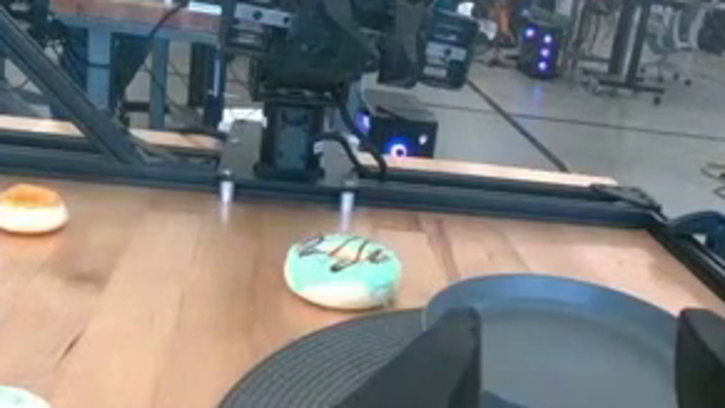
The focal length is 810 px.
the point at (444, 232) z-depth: 73.7 cm
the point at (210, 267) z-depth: 60.6 cm
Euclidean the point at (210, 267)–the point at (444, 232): 22.6 cm
